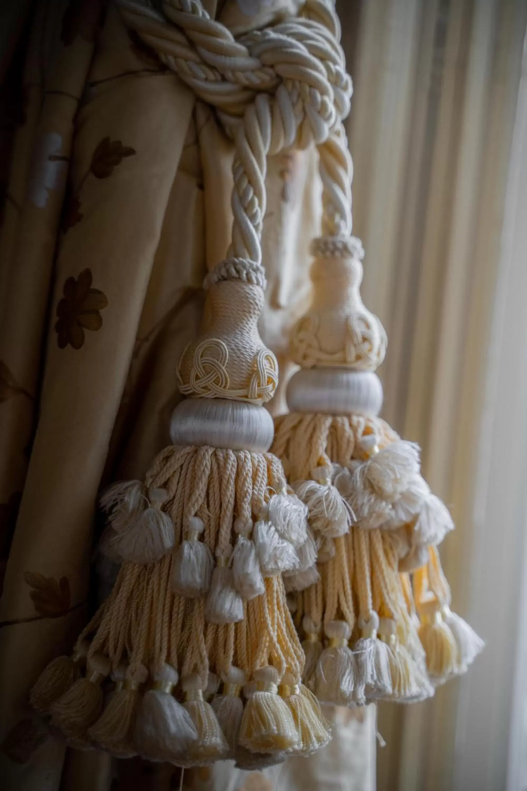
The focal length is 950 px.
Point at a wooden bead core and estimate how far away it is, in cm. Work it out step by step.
Position in the image: (222, 425)
Edges: (171, 419), (273, 429)
Span in the image = sqrt((273 - 171)**2 + (429 - 419)**2) = 102 px
Real span ~ 5.7 cm
Distance from the camera = focal length * real span / span in the image = 950 * 5.7 / 102 = 53.1 cm
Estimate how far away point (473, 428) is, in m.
0.699
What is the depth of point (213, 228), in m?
0.576
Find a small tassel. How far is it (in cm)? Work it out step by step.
Position in the image: (163, 720)
Edges: (163, 665), (164, 760)
Span in the image = sqrt((164 - 163)**2 + (760 - 665)**2) = 95 px
Real span ~ 4.7 cm
Distance from the camera = focal length * real span / span in the image = 950 * 4.7 / 95 = 47.0 cm
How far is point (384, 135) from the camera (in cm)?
73.6
